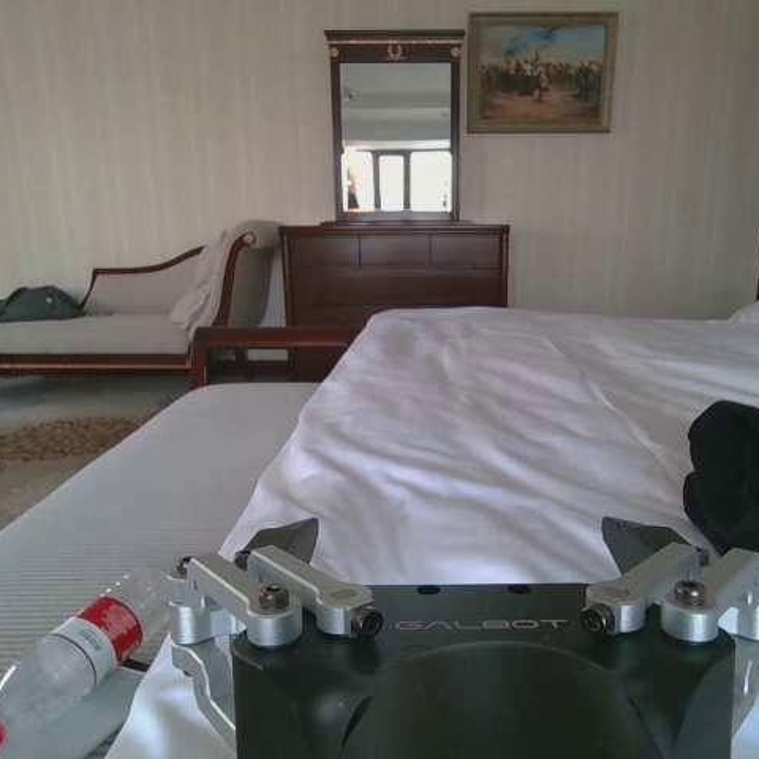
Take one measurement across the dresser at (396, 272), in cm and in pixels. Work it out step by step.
Physical span ≈ 113.4 cm
Opposite edges: (285, 275), (507, 271)
Span in the image = √((507 − 285)² + (275 − 271)²) = 222 px
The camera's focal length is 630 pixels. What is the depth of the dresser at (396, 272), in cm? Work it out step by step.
Distance = focal length × physical span / span in the image = 630 × 113.4 / 222 = 321.8 cm
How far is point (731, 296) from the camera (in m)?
3.72
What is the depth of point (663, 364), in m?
1.07
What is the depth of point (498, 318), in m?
1.59
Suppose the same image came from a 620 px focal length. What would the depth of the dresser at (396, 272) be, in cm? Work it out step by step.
Distance = focal length × physical span / span in the image = 620 × 113.4 / 222 = 316.7 cm
